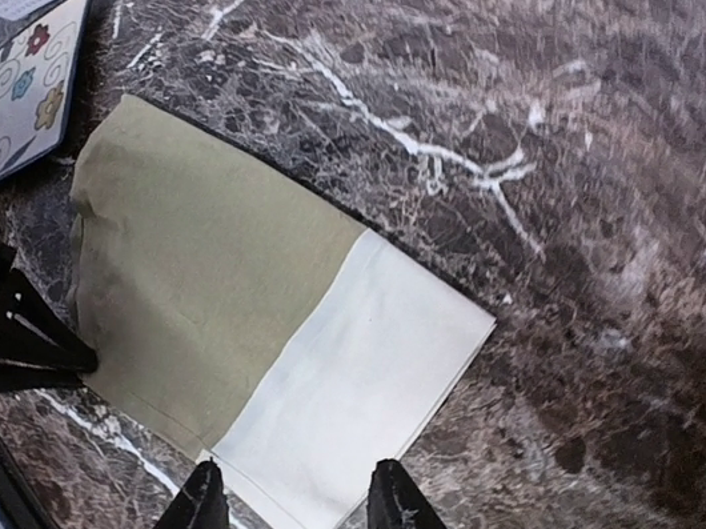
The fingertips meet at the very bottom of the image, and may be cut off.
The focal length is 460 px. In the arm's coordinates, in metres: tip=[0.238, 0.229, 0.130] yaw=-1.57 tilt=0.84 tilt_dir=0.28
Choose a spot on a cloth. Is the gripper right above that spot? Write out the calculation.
Cloth: at (264, 332)
Going straight down, the gripper lands at: (373, 466)
Offset right in the image ≈ -0.053 m
Offset up in the image ≈ 0.068 m
Image right, in the arm's axes = (cos(yaw), sin(yaw)) = (cos(-1.57), sin(-1.57)) = (0.001, -1.000)
Image up, in the arm's axes = (-sin(yaw), cos(yaw)) = (1.000, 0.001)
Move = offset right * image right + offset up * image up = -0.053 * (0.001, -1.000) + 0.068 * (1.000, 0.001) = (0.068, 0.053) m
Target = tip + move = (0.238, 0.229) + (0.068, 0.053) = (0.306, 0.282) m
Length of the move = sqrt(0.068^2 + 0.053^2) = 0.086 m
Lined up (within 0.02 m)? 0.086 >= 0.02, so no
